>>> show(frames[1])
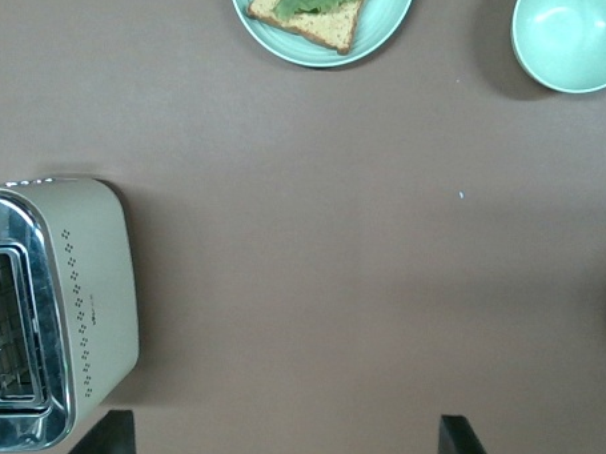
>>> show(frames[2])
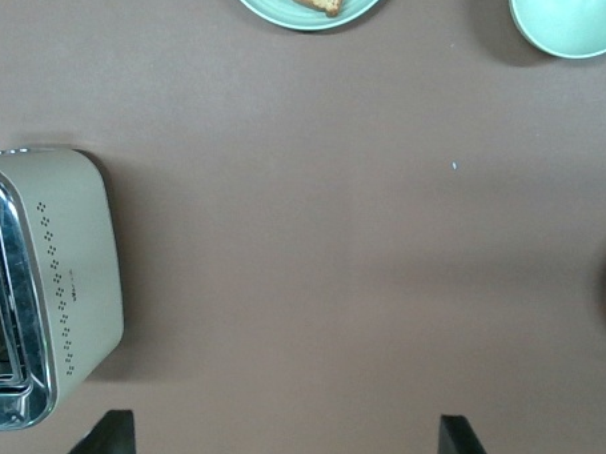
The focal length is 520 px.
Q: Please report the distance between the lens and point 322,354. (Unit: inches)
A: 24.6 inches.
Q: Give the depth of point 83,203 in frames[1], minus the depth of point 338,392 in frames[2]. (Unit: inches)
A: -3.8 inches.
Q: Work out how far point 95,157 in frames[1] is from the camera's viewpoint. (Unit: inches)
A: 24.3 inches.
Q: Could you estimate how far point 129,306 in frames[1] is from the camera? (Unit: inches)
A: 23.9 inches.
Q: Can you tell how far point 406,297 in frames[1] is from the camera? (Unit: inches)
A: 23.9 inches.
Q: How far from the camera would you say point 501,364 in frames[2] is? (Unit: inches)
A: 24.0 inches.
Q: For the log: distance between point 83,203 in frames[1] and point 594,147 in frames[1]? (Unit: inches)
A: 21.8 inches.
